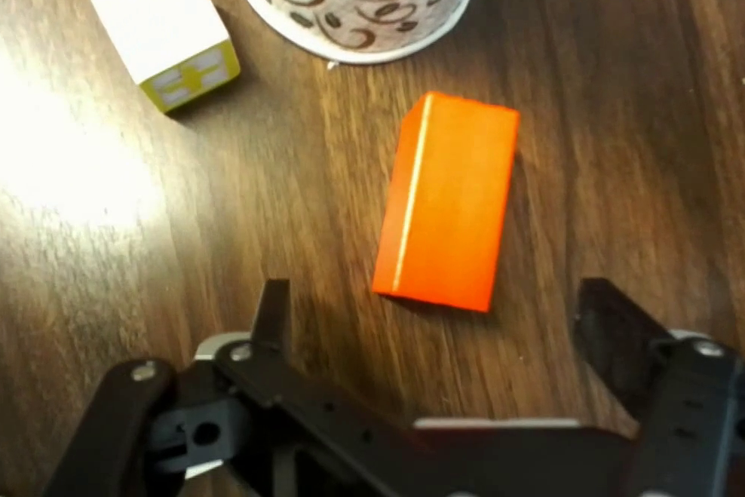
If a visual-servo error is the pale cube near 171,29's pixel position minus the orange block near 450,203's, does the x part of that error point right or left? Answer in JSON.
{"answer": "left"}
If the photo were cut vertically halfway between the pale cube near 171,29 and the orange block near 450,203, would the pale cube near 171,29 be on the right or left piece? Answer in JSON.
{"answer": "left"}
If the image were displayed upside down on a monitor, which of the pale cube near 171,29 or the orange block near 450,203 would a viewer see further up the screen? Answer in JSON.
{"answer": "the orange block"}
